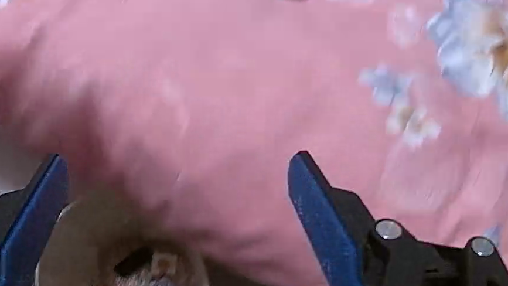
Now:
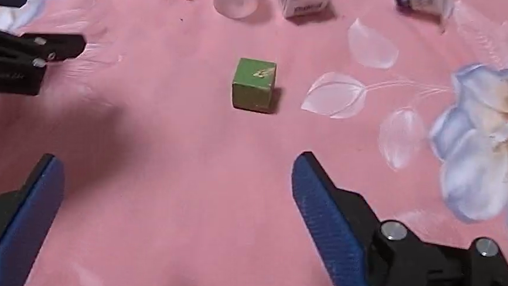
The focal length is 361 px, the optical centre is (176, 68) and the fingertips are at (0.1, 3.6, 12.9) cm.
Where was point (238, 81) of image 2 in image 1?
out of view
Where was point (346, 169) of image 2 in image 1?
[364, 37]
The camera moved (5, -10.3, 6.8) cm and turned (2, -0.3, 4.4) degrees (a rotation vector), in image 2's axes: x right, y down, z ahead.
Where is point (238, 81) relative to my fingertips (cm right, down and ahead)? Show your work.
In image 1: out of view, so can't triangulate
Estimated depth ≈ 26.7 cm
Right of the camera = (x − centre x) × depth / focal length = (238 − 176) × 26.7 / 361 = 4.6 cm
Down from the camera = (y − centre y) × depth / focal length = (81 − 68) × 26.7 / 361 = 1.0 cm
Offset = (right, down, depth) − fingertips = (4.6, 1.0, 26.7) − (0.1, 3.6, 12.9) = (4.5, -2.6, 13.8) cm
If I closed now, would that point be between the fingertips? no
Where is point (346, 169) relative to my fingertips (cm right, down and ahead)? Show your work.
In image 1: (364, 37)
Lens distortion: too large to triangulate
Estimated depth ≈ 22.9 cm
Right of the camera ≈ 12.1 cm
Down from the camera ≈ 7.2 cm
Offset = (right, down, depth) − fingertips = (12.1, 7.2, 22.9) − (0.1, 3.6, 12.9) = (12.0, 3.6, 10.0) cm
If I closed now, would that point be between the fingertips? no
